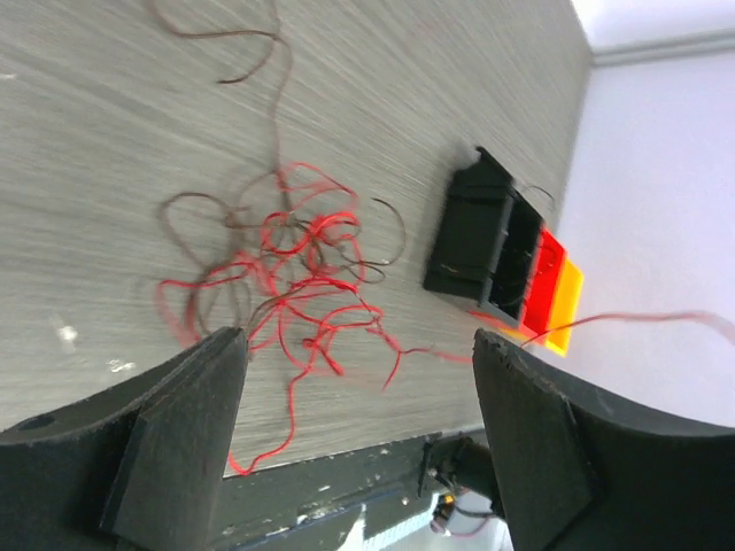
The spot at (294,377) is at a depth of 37.2 centimetres.
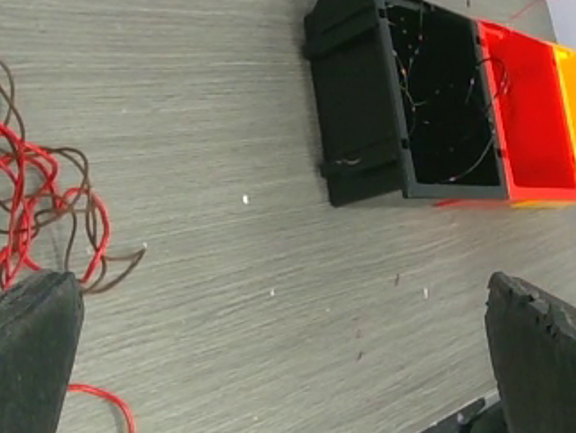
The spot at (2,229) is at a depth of 34.5 centimetres.
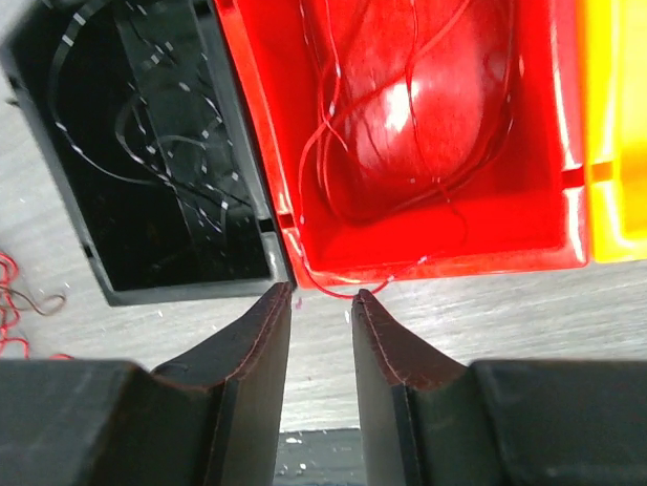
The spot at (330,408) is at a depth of 31.9 centimetres.
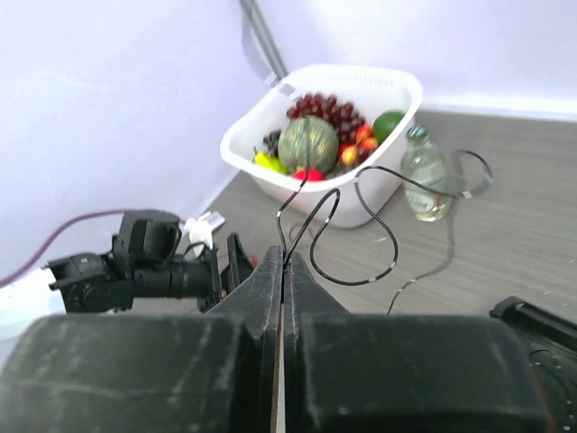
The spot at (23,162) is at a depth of 61.8 centimetres.
